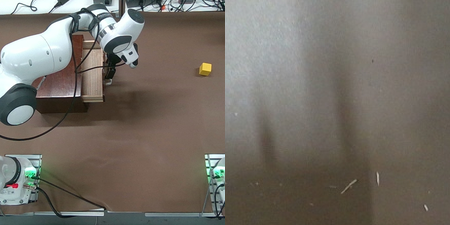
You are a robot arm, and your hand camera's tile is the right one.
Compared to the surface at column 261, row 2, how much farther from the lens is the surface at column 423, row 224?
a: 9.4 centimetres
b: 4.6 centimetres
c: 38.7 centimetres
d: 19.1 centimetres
b
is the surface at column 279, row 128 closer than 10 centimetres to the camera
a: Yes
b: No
b
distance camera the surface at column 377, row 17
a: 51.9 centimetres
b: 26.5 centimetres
b
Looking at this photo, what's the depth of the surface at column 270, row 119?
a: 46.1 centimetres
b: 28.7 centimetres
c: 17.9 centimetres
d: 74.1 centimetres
b
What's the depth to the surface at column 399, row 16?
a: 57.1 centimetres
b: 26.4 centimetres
b
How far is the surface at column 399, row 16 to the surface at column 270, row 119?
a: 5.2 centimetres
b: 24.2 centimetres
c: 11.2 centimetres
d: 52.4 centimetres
c
